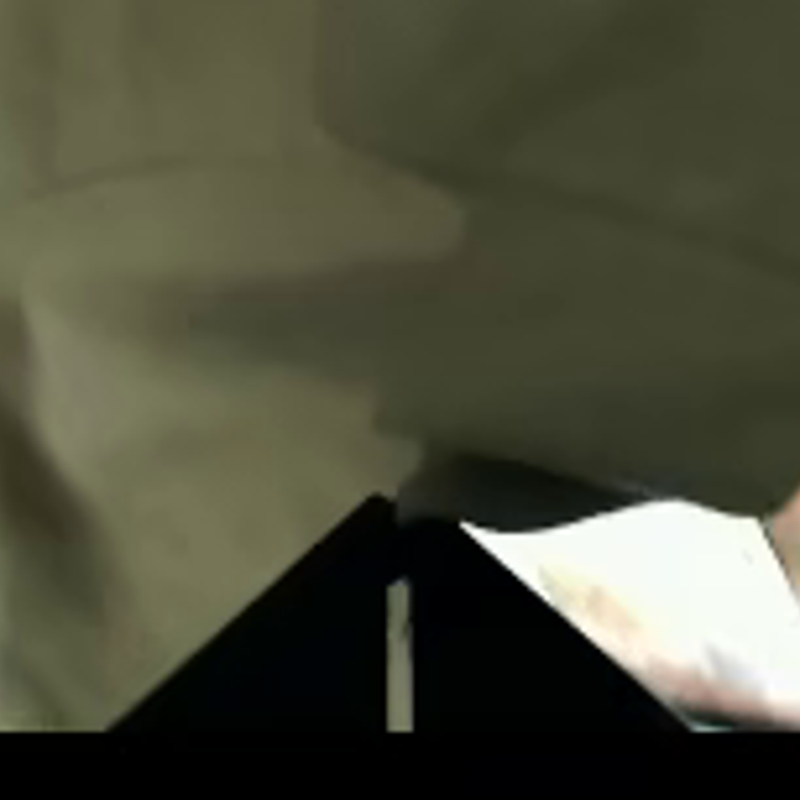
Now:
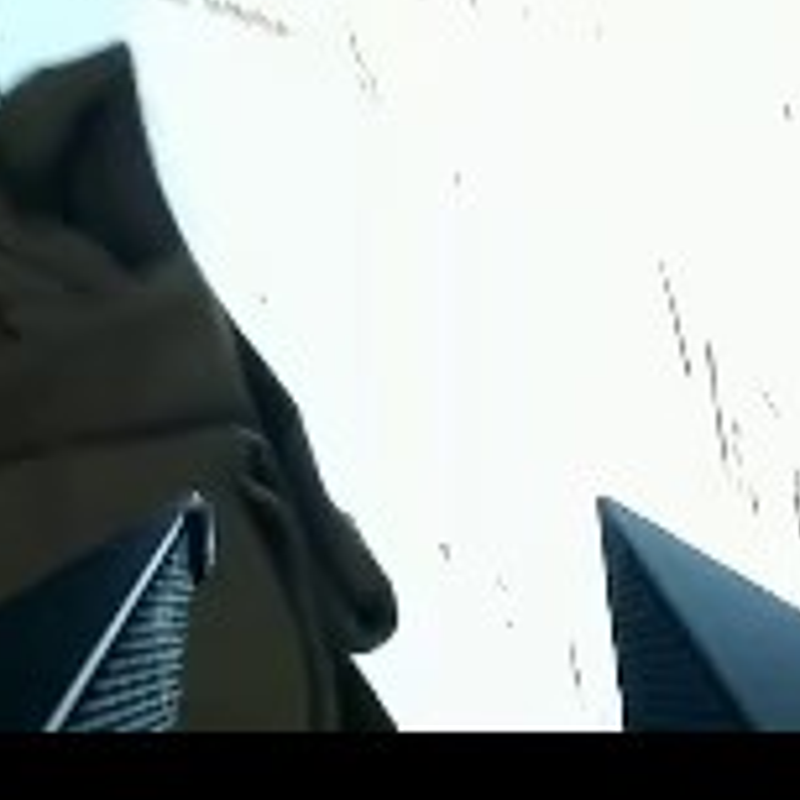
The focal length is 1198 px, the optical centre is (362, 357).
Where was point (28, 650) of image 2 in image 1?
on the gripper
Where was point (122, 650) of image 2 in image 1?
on the gripper
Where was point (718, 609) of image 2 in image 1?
on the gripper
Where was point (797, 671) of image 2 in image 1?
on the gripper
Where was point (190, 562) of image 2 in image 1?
on the gripper
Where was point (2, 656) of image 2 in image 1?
on the gripper
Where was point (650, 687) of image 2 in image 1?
on the gripper
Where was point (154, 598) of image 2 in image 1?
on the gripper
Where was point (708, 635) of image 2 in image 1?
on the gripper
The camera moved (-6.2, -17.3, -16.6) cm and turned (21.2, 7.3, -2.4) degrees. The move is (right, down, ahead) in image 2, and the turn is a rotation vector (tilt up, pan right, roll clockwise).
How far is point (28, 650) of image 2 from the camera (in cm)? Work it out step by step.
Same point in image 1: it moves with the camera, so can't triangulate
Depth by eye ≈ 11.7 cm
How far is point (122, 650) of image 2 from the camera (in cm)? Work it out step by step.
Same point in image 1: it moves with the camera, so can't triangulate
Depth by eye ≈ 13.1 cm
